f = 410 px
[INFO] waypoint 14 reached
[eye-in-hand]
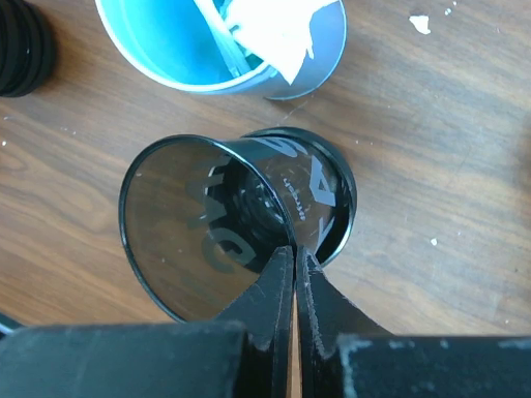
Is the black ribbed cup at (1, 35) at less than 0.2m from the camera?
no
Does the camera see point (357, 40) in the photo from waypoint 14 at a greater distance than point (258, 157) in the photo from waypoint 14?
yes
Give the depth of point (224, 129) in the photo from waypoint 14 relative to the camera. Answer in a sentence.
Measured from the camera, point (224, 129) in the photo from waypoint 14 is 0.361m away.
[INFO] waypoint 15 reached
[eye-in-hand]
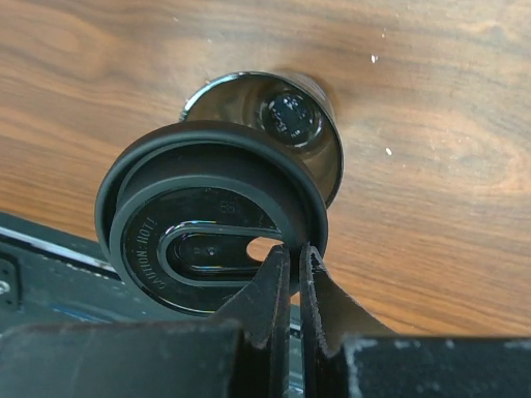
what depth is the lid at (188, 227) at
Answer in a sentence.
The depth of the lid at (188, 227) is 0.144m.
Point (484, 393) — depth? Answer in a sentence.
Point (484, 393) appears at a camera distance of 0.029m.
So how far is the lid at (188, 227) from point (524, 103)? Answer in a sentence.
The distance of the lid at (188, 227) from point (524, 103) is about 0.234m.
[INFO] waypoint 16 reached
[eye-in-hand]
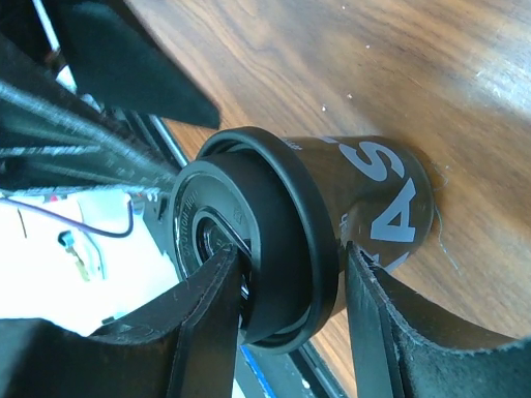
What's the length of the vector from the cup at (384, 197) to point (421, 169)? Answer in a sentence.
The distance separating the cup at (384, 197) and point (421, 169) is roughly 0.044m.
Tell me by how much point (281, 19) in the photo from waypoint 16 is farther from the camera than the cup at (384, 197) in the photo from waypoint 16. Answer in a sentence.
Point (281, 19) in the photo from waypoint 16 is farther from the camera than the cup at (384, 197) in the photo from waypoint 16 by 0.099m.
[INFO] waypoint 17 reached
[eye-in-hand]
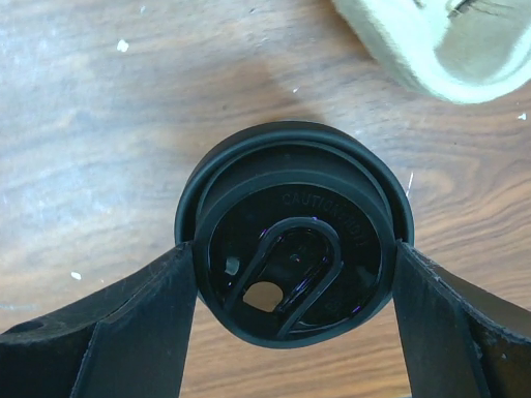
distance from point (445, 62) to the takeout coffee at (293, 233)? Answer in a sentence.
A string stretched from point (445, 62) to the takeout coffee at (293, 233) would measure 0.109m.
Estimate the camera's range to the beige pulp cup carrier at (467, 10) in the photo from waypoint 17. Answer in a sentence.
The estimated depth of the beige pulp cup carrier at (467, 10) in the photo from waypoint 17 from the camera is 0.185m.
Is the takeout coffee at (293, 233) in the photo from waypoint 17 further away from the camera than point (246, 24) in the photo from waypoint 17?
no
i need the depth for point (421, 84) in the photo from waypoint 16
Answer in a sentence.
The camera's distance to point (421, 84) in the photo from waypoint 16 comes out to 0.185m.
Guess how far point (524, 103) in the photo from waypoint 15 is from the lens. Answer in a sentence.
Seen from the camera, point (524, 103) in the photo from waypoint 15 lies at a depth of 0.250m.
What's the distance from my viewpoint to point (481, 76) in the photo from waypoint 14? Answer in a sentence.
Point (481, 76) in the photo from waypoint 14 sits 0.293m from the camera.
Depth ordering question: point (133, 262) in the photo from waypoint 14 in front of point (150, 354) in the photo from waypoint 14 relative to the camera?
no
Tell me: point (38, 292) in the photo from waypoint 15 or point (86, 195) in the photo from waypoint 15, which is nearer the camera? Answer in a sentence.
Of point (38, 292) in the photo from waypoint 15 and point (86, 195) in the photo from waypoint 15, the one in front from the camera's view is point (86, 195) in the photo from waypoint 15.
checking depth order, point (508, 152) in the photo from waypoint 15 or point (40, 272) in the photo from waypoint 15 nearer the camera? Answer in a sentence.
Of point (508, 152) in the photo from waypoint 15 and point (40, 272) in the photo from waypoint 15, the one in front from the camera's view is point (508, 152) in the photo from waypoint 15.
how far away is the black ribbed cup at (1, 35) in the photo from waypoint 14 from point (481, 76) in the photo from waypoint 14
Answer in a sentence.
A string stretched from point (481, 76) in the photo from waypoint 14 to the black ribbed cup at (1, 35) in the photo from waypoint 14 would measure 0.376m.
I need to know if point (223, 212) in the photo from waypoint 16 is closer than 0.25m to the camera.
yes
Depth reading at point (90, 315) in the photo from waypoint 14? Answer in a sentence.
The distance from the camera to point (90, 315) in the photo from waypoint 14 is 0.451m.
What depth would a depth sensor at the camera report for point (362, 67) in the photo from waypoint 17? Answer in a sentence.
Looking through the camera, point (362, 67) in the photo from waypoint 17 is about 0.224m away.
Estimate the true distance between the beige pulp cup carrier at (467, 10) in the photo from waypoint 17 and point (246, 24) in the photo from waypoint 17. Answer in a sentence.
The beige pulp cup carrier at (467, 10) in the photo from waypoint 17 and point (246, 24) in the photo from waypoint 17 are 0.109m apart.
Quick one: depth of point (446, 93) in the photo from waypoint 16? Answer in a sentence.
The image puts point (446, 93) in the photo from waypoint 16 at a depth of 0.176m.
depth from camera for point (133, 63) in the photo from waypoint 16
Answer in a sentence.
Point (133, 63) in the photo from waypoint 16 has a depth from the camera of 0.186m.
